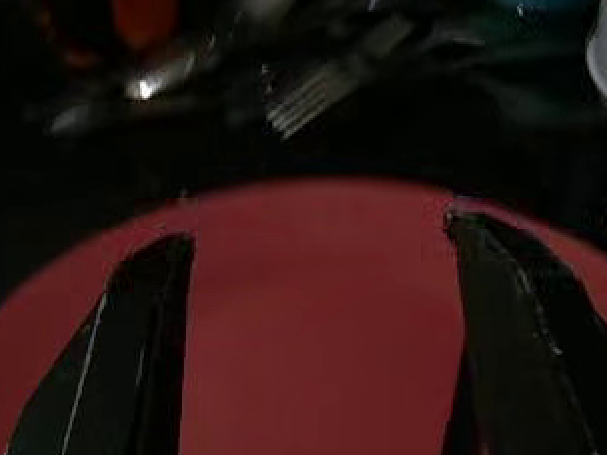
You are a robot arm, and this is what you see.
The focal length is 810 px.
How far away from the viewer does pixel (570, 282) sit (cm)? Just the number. 9.0
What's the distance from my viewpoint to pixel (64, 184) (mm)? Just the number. 325
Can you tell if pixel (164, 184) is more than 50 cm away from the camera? no
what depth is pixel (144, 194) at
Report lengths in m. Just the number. 0.319
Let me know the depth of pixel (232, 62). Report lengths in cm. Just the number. 40.9
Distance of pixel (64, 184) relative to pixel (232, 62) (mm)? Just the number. 124
